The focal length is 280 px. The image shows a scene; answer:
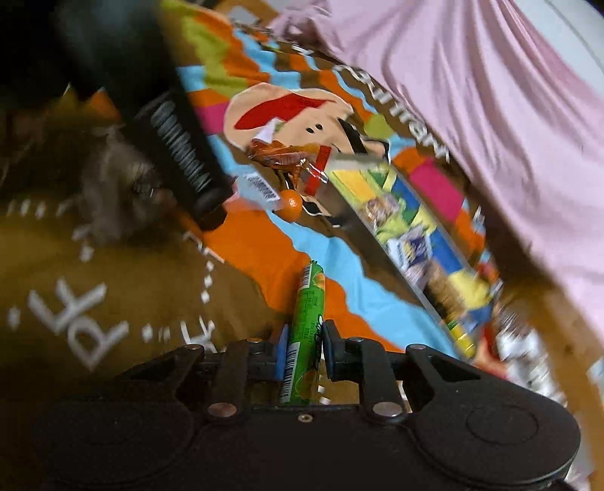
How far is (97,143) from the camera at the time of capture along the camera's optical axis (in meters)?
0.122

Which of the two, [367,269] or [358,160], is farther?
[358,160]

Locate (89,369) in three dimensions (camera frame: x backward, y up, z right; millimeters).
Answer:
(-68, -36, -71)

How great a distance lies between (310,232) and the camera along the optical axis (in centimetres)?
28.2

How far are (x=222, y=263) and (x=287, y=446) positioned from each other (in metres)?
0.134

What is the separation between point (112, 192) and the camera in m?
0.118

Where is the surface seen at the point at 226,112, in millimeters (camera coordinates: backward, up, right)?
(-299, 180, -96)

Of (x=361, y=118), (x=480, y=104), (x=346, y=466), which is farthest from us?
(x=480, y=104)

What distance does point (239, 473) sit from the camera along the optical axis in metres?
0.038

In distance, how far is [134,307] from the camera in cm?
9.8

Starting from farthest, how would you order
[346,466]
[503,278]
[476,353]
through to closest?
[503,278] > [476,353] > [346,466]

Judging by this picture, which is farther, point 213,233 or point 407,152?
point 407,152

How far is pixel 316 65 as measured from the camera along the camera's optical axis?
549 millimetres

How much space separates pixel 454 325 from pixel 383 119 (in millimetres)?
478

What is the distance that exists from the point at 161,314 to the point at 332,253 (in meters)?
0.190

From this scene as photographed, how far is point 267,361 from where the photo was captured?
0.097 m

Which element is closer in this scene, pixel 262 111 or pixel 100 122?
pixel 100 122

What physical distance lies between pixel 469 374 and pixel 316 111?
47.5cm

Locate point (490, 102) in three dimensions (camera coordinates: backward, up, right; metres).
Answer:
(-0.574, 0.446, 0.521)

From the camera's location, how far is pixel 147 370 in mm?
72

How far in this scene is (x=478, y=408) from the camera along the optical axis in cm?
5.0

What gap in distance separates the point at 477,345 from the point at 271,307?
1.042 feet

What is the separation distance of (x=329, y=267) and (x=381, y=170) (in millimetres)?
354
